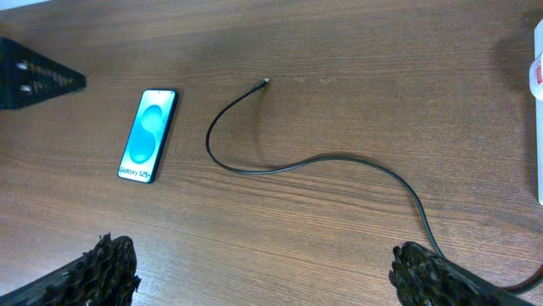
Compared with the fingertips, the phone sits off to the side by 20.4 cm left.
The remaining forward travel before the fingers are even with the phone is 34.3 cm.
